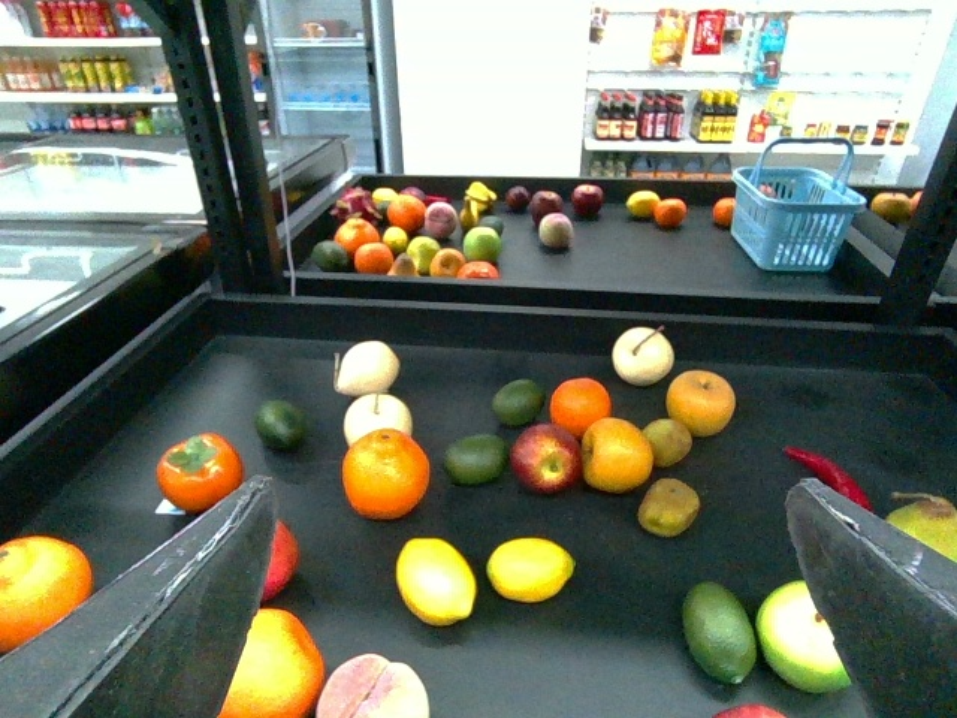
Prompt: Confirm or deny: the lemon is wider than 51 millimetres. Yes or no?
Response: Yes.

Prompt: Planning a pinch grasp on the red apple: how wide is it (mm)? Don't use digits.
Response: Eighty millimetres.

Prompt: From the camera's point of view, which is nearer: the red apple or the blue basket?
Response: The red apple.

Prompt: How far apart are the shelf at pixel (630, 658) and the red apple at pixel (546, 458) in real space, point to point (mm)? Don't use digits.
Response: Two hundred twenty millimetres.

